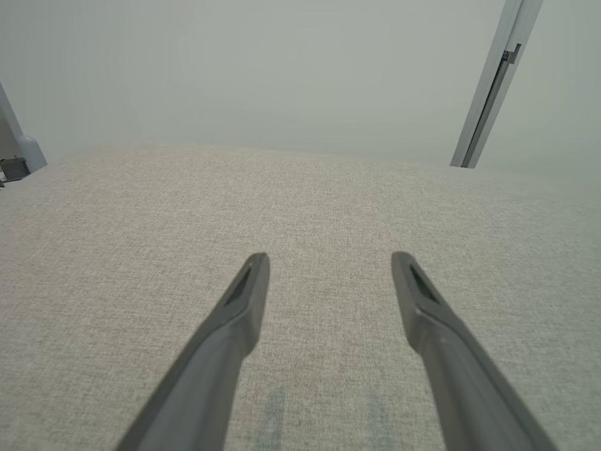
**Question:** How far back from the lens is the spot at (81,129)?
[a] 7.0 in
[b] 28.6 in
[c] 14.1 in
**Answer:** [b] 28.6 in

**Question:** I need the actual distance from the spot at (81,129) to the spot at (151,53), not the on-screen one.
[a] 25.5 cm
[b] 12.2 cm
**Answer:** [a] 25.5 cm

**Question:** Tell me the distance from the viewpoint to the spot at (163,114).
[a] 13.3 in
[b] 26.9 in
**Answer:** [b] 26.9 in

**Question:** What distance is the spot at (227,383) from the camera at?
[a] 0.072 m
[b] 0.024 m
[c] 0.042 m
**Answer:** [a] 0.072 m

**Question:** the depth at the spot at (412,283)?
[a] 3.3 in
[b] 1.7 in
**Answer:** [a] 3.3 in

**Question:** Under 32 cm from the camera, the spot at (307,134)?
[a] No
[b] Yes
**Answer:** [a] No

